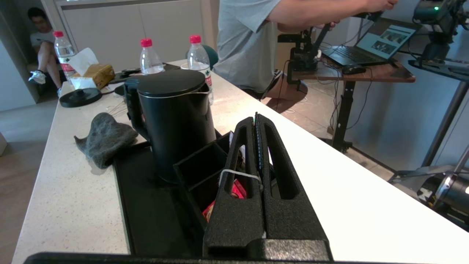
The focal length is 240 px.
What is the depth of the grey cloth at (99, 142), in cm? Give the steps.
Physical size ≈ 11.2 cm
Edge pixels: (86, 156), (119, 123)
Apparent size = √((119 − 86)² + (156 − 123)²) = 47 px
Depth = focal length × physical size ÷ apparent size = 240 × 11.2 ÷ 47 = 57.2 cm
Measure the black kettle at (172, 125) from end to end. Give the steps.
Physical size ≈ 16.6 cm
Edge pixels: (163, 71), (178, 160)
Apparent size = √((178 − 163)² + (160 − 71)²) = 90 px
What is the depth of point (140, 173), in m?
0.491
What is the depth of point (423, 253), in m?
0.312
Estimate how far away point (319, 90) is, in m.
2.597
